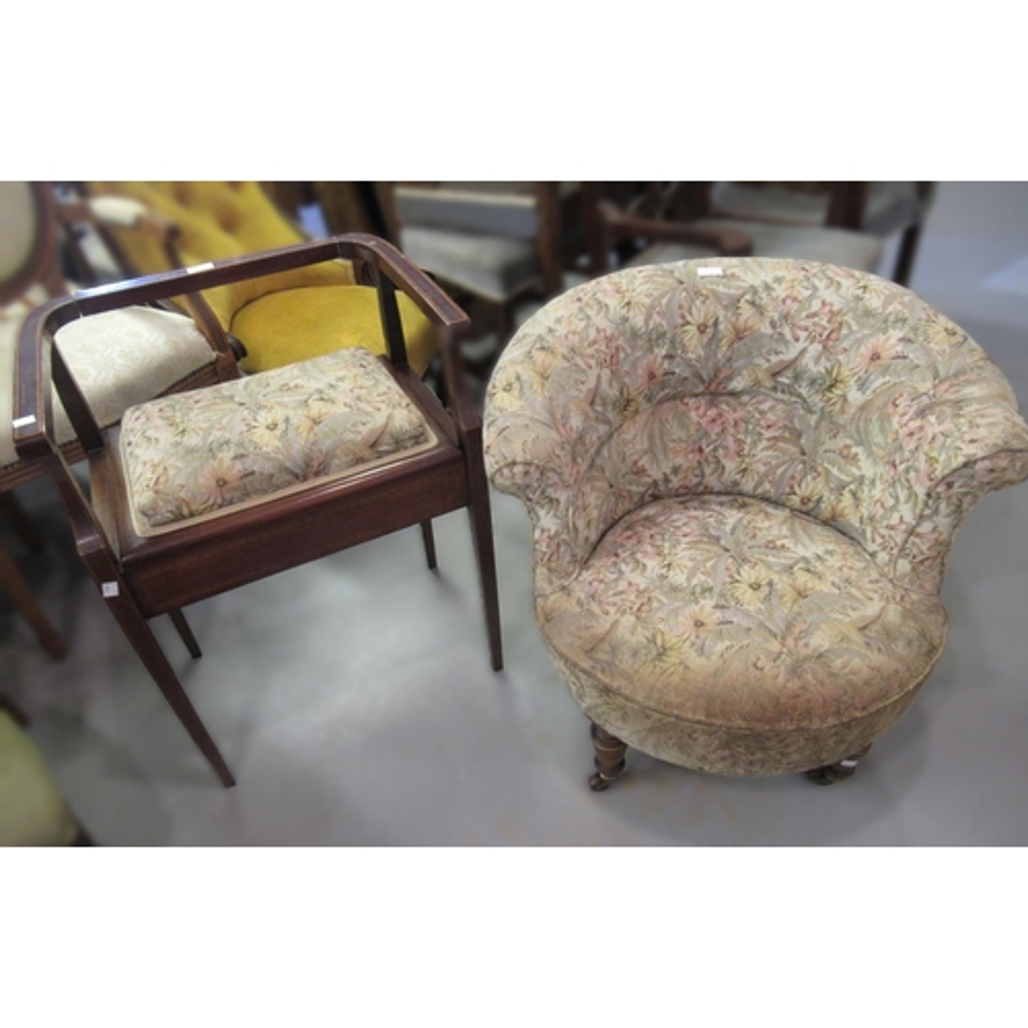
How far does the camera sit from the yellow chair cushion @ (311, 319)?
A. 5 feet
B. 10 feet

A

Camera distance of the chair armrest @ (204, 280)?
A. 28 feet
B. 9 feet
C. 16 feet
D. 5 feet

D

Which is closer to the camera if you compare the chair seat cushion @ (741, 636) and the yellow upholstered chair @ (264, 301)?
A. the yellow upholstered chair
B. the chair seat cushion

B

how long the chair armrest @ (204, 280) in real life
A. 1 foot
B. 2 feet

B

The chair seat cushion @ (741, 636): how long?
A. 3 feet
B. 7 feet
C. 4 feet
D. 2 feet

D

